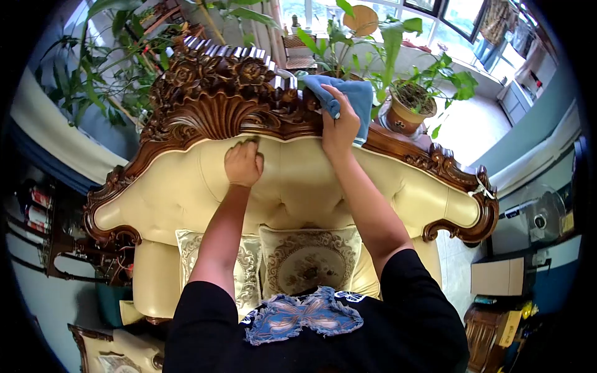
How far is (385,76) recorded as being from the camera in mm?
263

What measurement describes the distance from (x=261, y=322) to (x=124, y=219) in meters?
1.054

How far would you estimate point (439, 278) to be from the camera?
1.922 ft

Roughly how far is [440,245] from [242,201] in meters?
1.698

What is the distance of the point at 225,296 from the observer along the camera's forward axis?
260 millimetres

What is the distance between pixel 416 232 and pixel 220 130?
0.827m

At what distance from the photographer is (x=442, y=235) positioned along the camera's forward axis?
1.285 meters

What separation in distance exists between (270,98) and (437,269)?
2.921 feet

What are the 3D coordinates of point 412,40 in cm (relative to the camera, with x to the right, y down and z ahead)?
(139.2, -170.6, 144.2)

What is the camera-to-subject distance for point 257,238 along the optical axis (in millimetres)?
827

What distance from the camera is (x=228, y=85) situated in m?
0.327

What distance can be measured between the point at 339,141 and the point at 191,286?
368mm

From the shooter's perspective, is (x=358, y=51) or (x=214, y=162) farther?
(x=358, y=51)

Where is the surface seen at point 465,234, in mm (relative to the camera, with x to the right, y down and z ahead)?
(640, 186, 485)

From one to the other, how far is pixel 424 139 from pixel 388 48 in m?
0.668

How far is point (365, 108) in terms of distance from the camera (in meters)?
0.394

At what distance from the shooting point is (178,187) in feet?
1.852

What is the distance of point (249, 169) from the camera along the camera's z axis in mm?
444

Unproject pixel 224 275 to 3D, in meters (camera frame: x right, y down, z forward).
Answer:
(-0.122, 0.155, 0.287)
